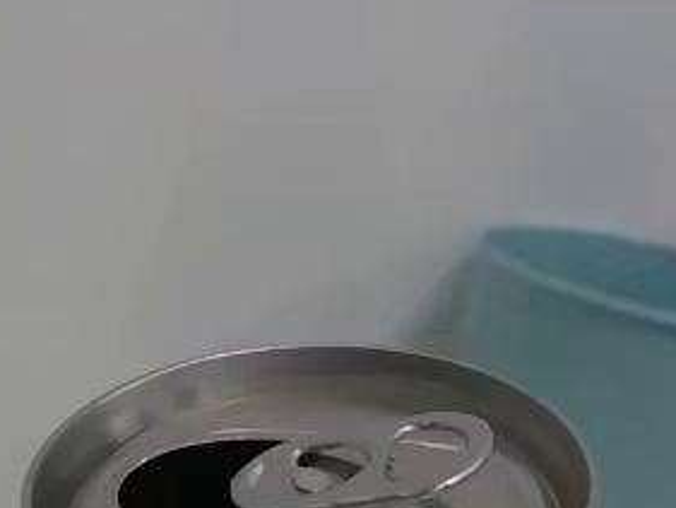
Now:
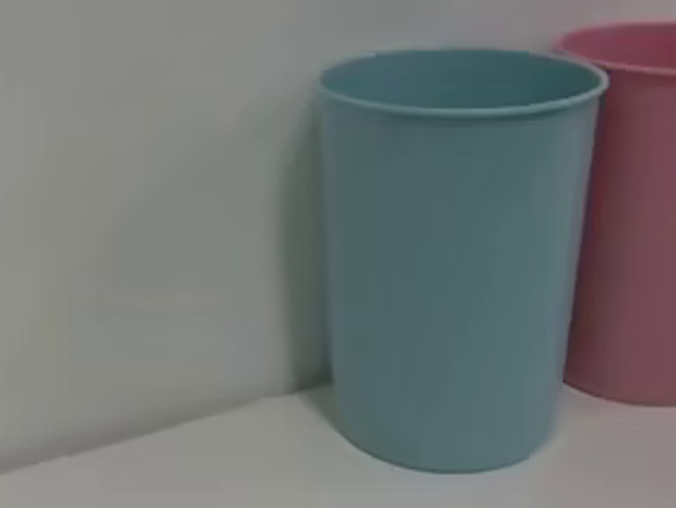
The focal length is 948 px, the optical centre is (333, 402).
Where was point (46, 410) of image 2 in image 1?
out of view
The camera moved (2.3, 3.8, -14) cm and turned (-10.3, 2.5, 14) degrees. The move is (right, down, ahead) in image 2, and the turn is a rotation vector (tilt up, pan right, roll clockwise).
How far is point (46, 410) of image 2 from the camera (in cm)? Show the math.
Match in image 1: out of view, so can't triangulate
Depth ≈ 60.6 cm
